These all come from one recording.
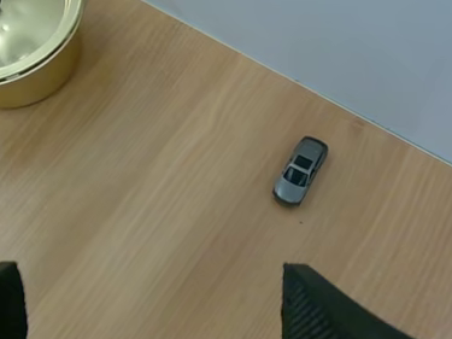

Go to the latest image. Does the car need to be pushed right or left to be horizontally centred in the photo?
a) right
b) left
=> b) left
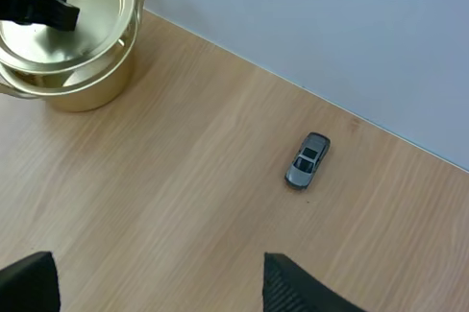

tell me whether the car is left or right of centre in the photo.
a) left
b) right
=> b) right
